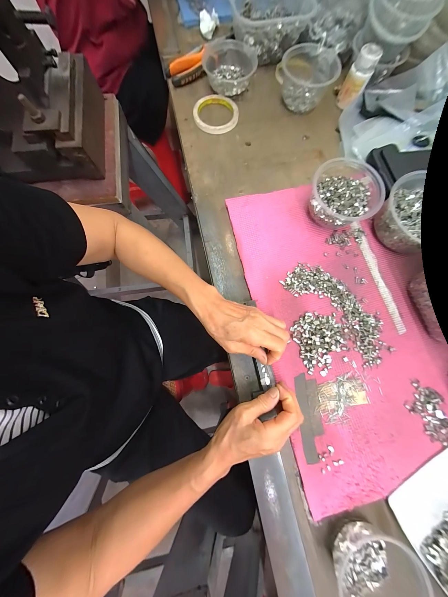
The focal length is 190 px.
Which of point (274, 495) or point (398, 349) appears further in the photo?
point (398, 349)

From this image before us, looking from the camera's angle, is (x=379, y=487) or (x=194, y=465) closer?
(x=194, y=465)

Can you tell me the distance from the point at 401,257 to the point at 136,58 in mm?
899

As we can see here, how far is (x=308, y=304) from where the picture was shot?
1.103 feet

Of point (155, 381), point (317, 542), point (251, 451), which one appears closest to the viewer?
point (251, 451)

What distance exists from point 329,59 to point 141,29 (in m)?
0.55

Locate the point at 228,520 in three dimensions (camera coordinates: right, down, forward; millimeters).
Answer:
(11, 470, 410)

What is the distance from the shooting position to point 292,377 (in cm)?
31.1

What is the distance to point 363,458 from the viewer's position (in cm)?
28.7

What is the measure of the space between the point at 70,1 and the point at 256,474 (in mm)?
1135

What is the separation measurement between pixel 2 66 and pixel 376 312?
793 millimetres

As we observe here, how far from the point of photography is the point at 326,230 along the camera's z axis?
14.38 inches

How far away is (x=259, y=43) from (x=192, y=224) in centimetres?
70.3

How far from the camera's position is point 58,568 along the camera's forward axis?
7.86 inches

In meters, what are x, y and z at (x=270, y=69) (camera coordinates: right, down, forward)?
(0.113, -0.550, 0.466)

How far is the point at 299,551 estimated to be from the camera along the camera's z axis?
10.61 inches

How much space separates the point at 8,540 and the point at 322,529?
36.4 cm

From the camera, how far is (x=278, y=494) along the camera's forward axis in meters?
0.28

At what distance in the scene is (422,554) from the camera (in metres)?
0.26

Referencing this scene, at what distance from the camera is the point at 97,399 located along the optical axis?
25.0 cm

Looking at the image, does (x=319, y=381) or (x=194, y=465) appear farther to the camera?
(x=319, y=381)

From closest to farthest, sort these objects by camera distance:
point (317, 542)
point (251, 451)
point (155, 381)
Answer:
point (251, 451) < point (317, 542) < point (155, 381)

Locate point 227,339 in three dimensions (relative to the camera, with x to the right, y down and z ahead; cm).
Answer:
(0.4, 5.7, 26.5)
